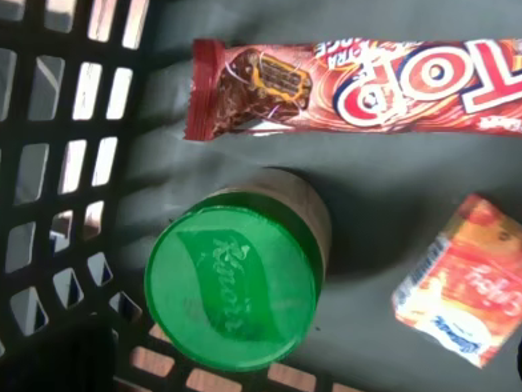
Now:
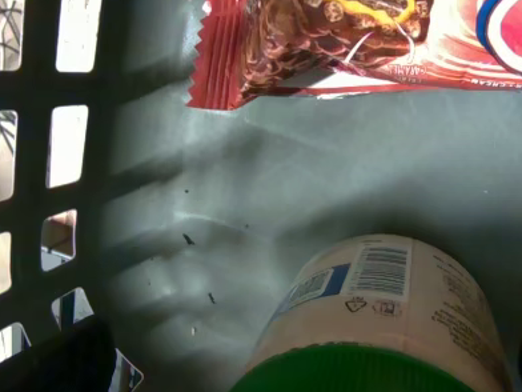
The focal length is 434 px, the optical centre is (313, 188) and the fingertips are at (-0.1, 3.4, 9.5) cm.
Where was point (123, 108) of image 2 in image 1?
[136, 139]
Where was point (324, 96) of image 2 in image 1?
[257, 134]
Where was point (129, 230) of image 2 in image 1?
[134, 216]
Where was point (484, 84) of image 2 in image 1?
[336, 130]
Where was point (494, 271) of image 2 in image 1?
[353, 224]
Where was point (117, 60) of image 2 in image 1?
[136, 112]
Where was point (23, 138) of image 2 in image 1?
[86, 154]
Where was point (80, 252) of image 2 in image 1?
[104, 228]
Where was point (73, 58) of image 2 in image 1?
[114, 112]
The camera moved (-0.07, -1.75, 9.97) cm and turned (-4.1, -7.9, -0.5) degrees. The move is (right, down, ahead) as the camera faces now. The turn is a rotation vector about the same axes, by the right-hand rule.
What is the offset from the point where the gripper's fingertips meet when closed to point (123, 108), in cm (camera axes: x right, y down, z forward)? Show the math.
Same point in image 1: (136, 139)
Lens distortion: small
Corrected for the turn = (136, 139) rotated by (4.1, 7.9, 0.5) degrees = (202, 109)
Parallax in x = 202 − 123 = 79 px
Pixels from centre = 202 − 313 = -111 px
Depth = (focal length × move right − pixels from centre × move ahead) / parallax = (434 × (-0.07) − (-111) × 9.97) / 79 = (-30.38 − (-1106.67)) / 79 = 1076.29 / 79 = 13.6 cm
Right of the camera = (x − centre x) × depth / focal length = (123 − 313) × 13.6 / 434 = -6.0 cm
Down from the camera = (y − centre y) × depth / focal length = (108 − 188) × 13.6 / 434 = -2.5 cm
From the fingertips = (right, down, depth) − fingertips = (-6.0, -2.5, 13.6) − (-0.1, 3.4, 9.5) = (-5.9, -5.9, 4.1) cm
Between the fingers? no
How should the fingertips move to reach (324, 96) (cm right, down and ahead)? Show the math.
Same point in image 1: (257, 134)
Lens distortion: small
Corrected for the turn = (257, 134) rotated by (4.1, 7.9, 0.5) degrees = (317, 102)
Parallax in x = 317 − 324 = -7 px, too small to triangulate
Estimated depth ≈ 13.0 cm
Right of the camera = (x − centre x) × depth / focal length = (324 − 313) × 13.0 / 434 = 0.3 cm
Down from the camera = (y − centre y) × depth / focal length = (96 − 188) × 13.0 / 434 = -2.8 cm
From the fingertips = (right, down, depth) − fingertips = (0.3, -2.8, 13.0) − (-0.1, 3.4, 9.5) = (0.4, -6.2, 3.5) cm
Between the fingers? no
